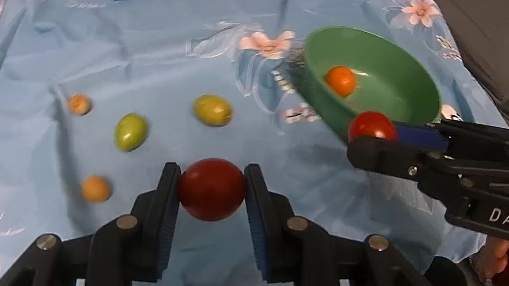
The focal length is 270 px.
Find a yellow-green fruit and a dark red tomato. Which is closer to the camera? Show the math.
Yellow-green fruit: pixel (213, 111), depth ≈ 29.9 cm
Dark red tomato: pixel (213, 186), depth ≈ 10.3 cm
Compare the depths: 10.3 < 29.9
Closer to the camera: dark red tomato
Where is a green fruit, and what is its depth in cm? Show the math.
Location: (132, 128)
Edge pixels: (116, 145), (143, 118)
Size in the image = sqrt((143 - 116)^2 + (145 - 118)^2) = 38 px
Real size ≈ 4.1 cm
Distance from the camera = focal length * real size / size in the image = 270 * 4.1 / 38 = 29.1 cm
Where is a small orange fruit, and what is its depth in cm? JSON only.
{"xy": [341, 79], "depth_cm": 34.0}
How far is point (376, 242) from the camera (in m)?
0.062
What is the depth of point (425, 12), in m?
0.548
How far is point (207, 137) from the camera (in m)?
0.304
